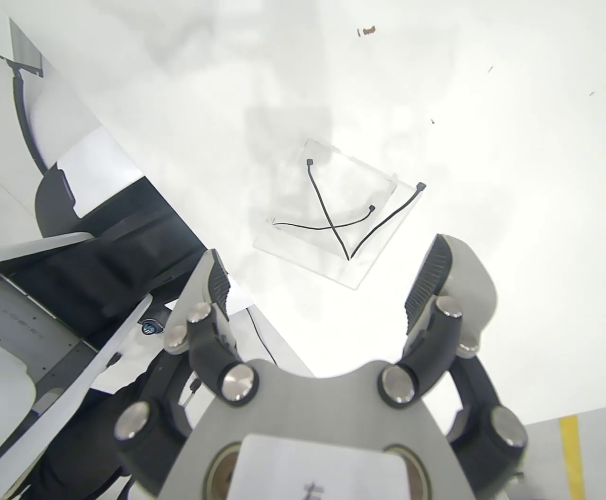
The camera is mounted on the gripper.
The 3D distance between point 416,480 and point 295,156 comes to 18.2 cm.
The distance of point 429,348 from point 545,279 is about 24.1 cm.
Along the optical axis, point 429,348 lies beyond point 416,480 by 2.0 cm.
